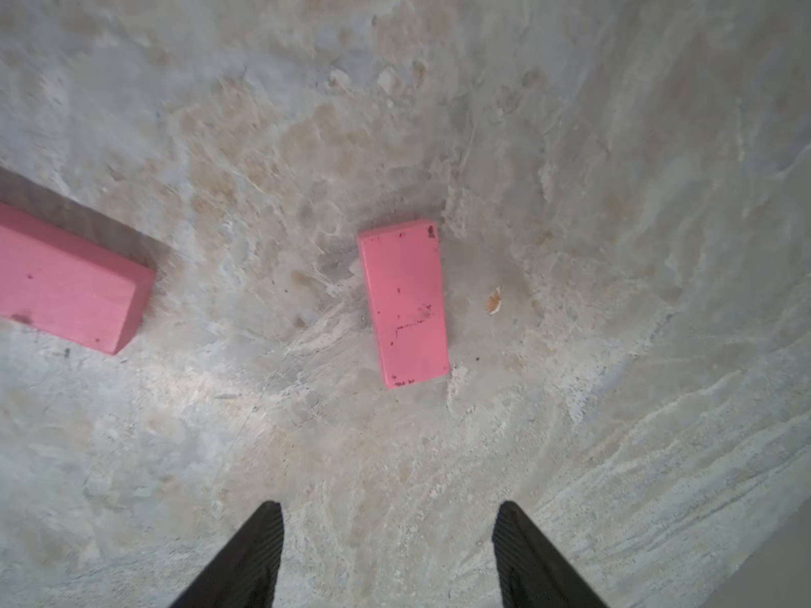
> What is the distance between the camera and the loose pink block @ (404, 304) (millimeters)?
133 millimeters from the camera.
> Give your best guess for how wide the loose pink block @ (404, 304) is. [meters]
Approximately 0.029 meters.
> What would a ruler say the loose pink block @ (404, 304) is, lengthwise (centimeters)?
6.2 centimeters.
